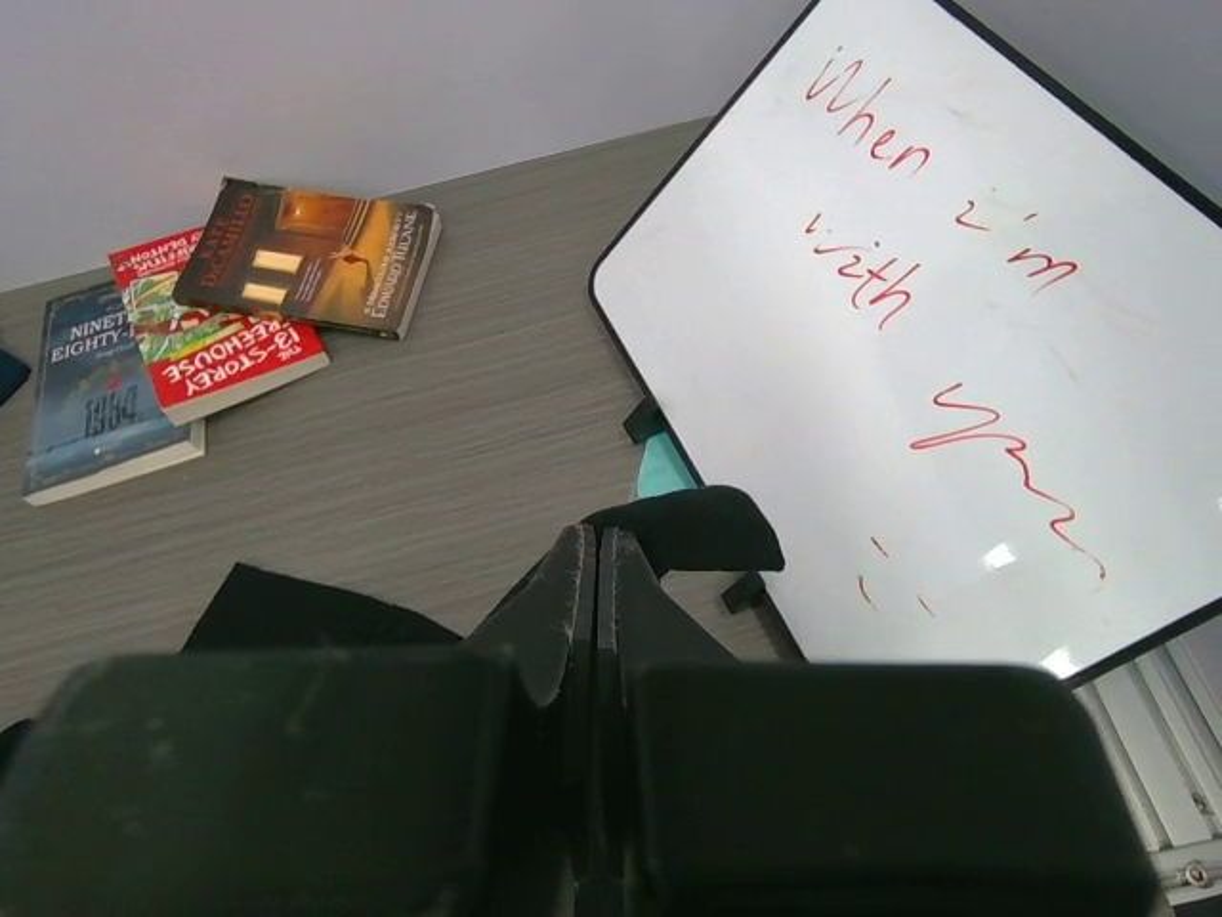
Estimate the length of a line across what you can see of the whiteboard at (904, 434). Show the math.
Real span ≈ 29.8 cm
Edges: (770, 597), (1141, 151)
Span in pixels = √((1141 − 770)² + (597 − 151)²) = 580 px
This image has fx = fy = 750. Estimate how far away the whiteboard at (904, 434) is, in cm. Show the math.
Depth = focal length × real span ÷ span in pixels = 750 × 29.8 ÷ 580 = 38.5 cm
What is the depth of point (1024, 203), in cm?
38.2
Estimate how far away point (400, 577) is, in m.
0.529
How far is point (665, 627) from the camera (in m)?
0.093
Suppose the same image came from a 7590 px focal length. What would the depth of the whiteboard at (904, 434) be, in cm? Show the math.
Depth = focal length × real span ÷ span in pixels = 7590 × 29.8 ÷ 580 = 390.0 cm
